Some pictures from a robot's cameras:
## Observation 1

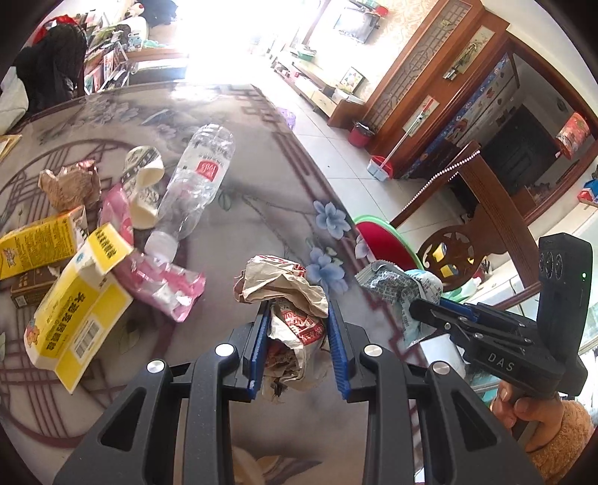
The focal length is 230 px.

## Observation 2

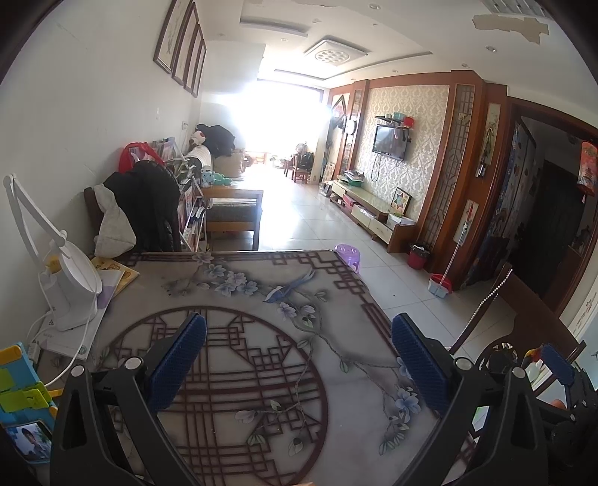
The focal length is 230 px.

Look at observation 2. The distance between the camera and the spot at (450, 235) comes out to 2056mm.
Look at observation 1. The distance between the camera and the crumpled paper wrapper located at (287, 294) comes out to 108mm.
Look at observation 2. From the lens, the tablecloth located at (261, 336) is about 442mm away.
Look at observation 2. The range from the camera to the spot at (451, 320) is 1654mm.
